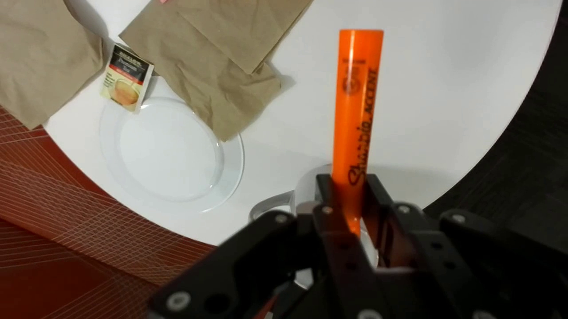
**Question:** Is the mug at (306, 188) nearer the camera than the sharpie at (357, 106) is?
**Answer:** No

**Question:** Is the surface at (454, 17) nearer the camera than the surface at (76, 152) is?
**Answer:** Yes

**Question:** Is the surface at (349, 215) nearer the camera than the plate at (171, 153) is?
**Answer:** Yes

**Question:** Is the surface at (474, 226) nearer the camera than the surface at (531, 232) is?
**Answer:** Yes

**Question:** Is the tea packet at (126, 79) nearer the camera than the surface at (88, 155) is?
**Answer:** Yes

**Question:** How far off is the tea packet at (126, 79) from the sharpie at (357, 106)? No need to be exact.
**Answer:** 32 centimetres

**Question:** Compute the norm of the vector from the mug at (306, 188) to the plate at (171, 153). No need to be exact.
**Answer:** 18 centimetres

